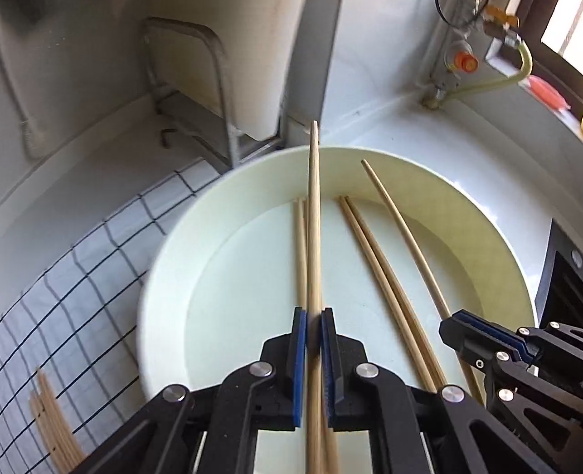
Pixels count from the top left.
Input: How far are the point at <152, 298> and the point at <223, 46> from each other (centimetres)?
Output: Around 19.6 cm.
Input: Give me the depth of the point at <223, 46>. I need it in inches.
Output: I'd say 7.2 in.
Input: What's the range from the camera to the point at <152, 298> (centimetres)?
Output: 15.3 cm, roughly.
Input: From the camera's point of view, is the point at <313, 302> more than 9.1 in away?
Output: no
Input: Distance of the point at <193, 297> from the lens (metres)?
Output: The camera is 0.208 m from the point at <193, 297>.
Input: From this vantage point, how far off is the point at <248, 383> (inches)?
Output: It's 2.8 in away.
